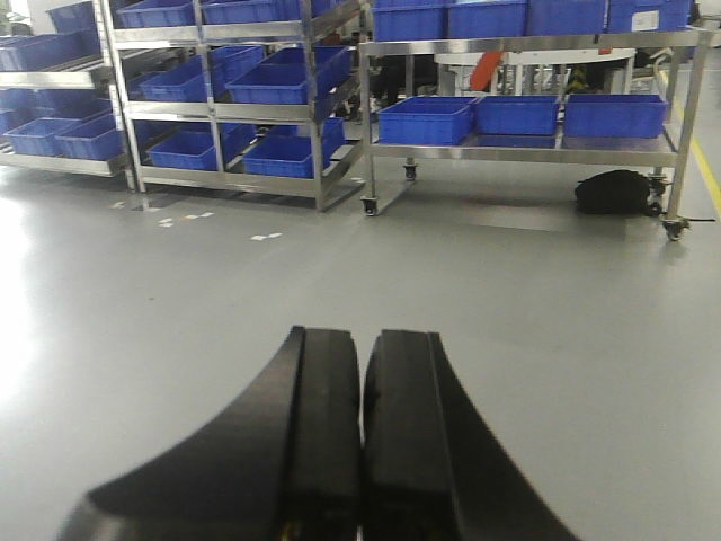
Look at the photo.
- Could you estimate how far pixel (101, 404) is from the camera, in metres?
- 1.57 metres.
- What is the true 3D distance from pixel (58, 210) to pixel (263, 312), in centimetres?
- 185 centimetres.
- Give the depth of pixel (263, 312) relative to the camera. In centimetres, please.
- 198 centimetres.
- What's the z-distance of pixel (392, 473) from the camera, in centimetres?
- 8 centimetres.
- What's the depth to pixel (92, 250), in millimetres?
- 2591 millimetres.
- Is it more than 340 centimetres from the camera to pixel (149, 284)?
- No.
